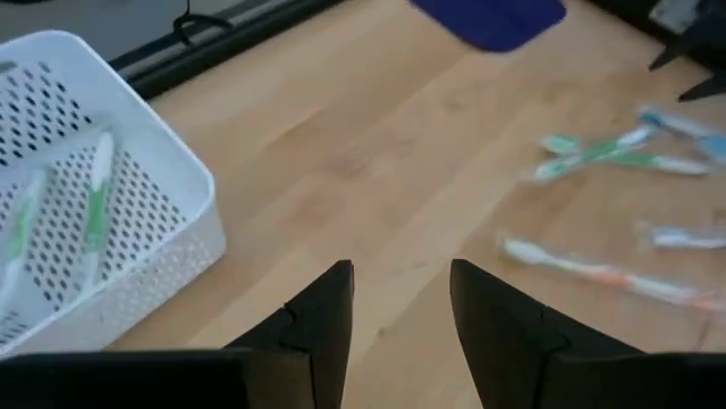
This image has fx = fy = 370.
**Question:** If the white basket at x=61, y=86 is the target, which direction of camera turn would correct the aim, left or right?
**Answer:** left

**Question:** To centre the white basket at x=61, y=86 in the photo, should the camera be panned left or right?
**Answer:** left

